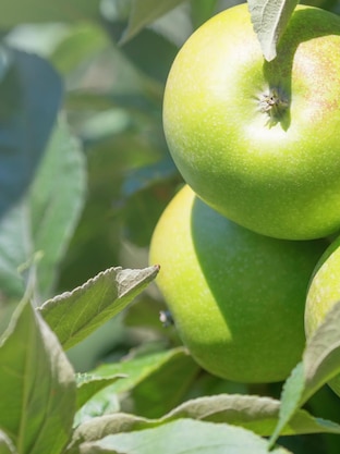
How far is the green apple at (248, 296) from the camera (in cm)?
72.7
